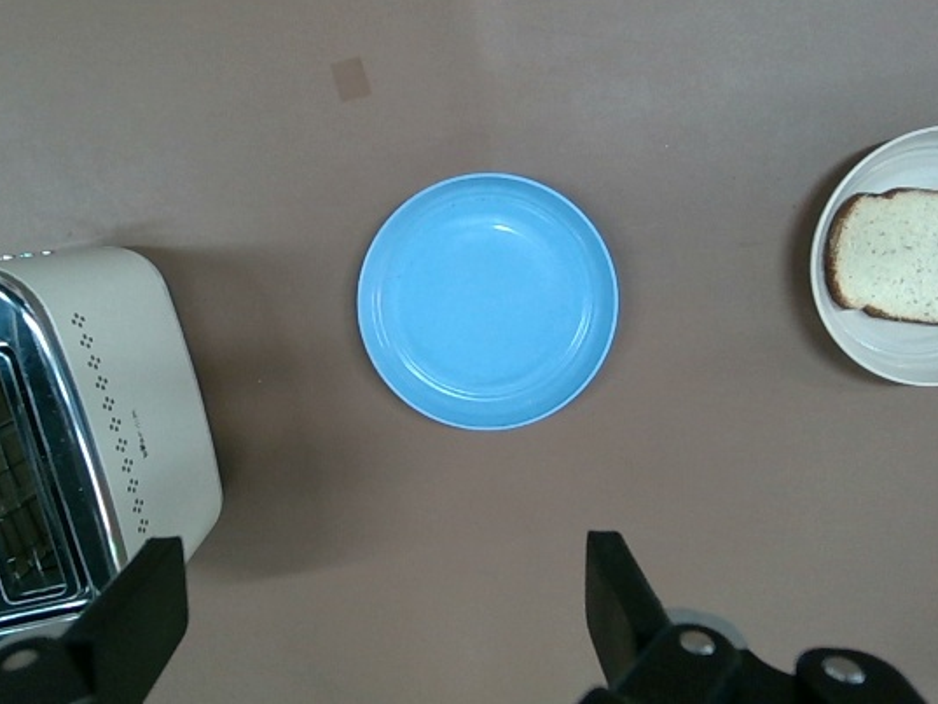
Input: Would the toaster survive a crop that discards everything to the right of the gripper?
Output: yes
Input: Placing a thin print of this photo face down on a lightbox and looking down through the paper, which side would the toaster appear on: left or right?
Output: right
